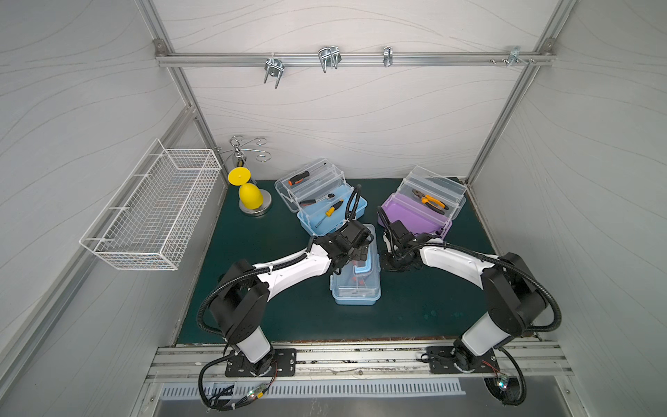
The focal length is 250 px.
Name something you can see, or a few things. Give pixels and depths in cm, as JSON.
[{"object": "small metal clamp", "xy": [388, 59], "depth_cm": 79.8}, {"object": "aluminium crossbar rail", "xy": [162, 58], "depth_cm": 77.8}, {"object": "yellow handled screwdriver", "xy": [329, 212], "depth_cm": 109.1}, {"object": "white wire basket", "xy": [156, 218], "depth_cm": 70.0}, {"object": "orange black screwdriver in lid", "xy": [297, 179], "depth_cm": 103.0}, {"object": "wire hook rack", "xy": [237, 151], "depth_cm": 91.7}]
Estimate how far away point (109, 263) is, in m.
0.578
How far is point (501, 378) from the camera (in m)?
0.731
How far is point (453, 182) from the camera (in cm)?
107.6
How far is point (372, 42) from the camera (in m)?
0.801
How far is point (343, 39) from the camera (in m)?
0.792
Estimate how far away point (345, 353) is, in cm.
77.4
